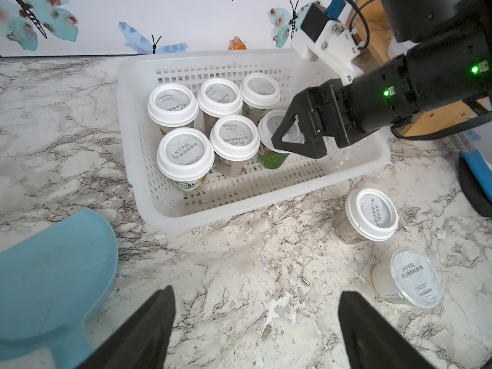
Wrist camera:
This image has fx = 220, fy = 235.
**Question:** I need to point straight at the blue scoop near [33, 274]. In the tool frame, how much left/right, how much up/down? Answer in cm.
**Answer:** 25.9 cm left / 12.4 cm down

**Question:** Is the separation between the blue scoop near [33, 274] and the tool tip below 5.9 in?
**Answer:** no

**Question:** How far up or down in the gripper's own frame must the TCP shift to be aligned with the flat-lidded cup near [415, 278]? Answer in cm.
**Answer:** 15.5 cm down

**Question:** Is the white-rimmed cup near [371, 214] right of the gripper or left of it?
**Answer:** right

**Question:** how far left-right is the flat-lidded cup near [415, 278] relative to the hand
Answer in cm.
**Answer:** 20.9 cm right

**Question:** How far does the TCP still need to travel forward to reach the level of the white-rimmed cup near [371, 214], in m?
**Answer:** 0.196 m

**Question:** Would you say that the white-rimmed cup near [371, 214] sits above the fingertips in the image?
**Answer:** yes

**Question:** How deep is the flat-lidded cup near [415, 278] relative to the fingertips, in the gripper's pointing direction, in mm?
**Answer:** 139 mm

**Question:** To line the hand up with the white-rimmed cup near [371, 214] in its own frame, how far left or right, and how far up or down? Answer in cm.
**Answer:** 16.5 cm right / 10.0 cm down

